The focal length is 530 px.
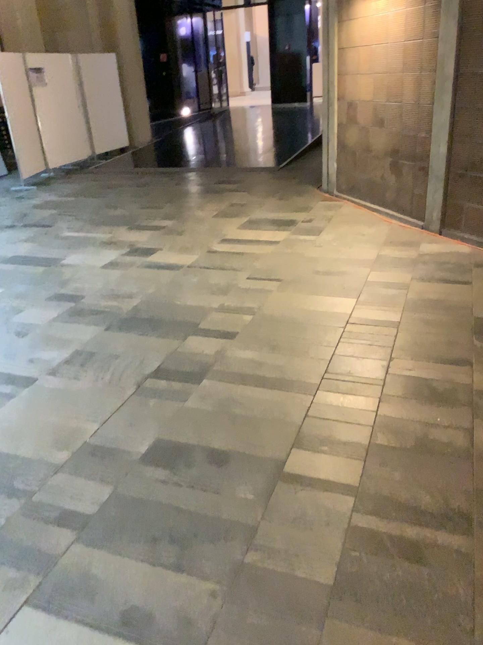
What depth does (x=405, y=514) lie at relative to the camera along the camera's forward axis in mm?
1894

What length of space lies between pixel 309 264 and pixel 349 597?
296cm

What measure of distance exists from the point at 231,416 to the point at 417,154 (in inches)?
133

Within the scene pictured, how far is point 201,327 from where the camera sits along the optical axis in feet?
11.1

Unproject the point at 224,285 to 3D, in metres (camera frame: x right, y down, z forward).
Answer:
(-0.12, -0.23, 4.01)

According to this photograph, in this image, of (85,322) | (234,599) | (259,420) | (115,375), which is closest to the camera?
(234,599)

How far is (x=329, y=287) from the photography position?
3830 mm

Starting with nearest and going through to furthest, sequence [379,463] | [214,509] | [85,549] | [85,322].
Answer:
1. [85,549]
2. [214,509]
3. [379,463]
4. [85,322]

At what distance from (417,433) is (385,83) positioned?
12.4 feet

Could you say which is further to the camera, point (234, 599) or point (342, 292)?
point (342, 292)

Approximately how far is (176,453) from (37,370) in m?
1.20

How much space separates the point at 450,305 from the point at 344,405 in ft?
4.34

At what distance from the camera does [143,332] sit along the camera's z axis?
3373 mm

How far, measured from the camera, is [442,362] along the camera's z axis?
2.79 metres

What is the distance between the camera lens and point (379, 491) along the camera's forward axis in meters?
2.00

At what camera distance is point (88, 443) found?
2395mm

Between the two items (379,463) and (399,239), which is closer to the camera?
(379,463)

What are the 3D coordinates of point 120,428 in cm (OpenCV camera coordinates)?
(-56, 52, 248)

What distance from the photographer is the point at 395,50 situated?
4719mm

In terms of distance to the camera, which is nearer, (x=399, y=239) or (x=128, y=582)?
(x=128, y=582)

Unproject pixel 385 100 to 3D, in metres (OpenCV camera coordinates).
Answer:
(1.35, -2.00, 4.98)

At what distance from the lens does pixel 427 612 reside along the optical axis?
155 centimetres

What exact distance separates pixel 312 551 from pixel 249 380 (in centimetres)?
112
